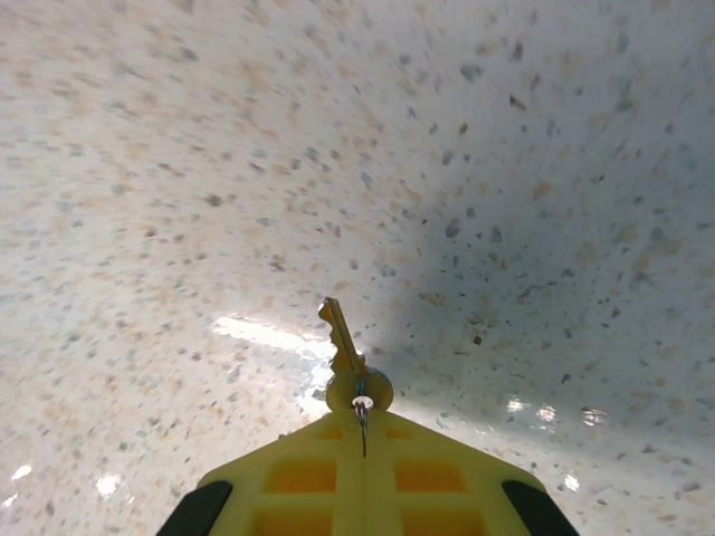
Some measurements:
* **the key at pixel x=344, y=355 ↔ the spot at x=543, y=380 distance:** 2 inches
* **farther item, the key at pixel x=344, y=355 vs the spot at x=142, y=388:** The spot at x=142, y=388
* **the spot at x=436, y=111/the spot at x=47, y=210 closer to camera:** The spot at x=436, y=111
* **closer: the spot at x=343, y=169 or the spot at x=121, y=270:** The spot at x=343, y=169
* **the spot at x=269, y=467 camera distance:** 3 inches
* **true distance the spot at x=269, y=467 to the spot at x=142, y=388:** 3 inches
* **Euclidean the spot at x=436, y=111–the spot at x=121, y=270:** 4 inches
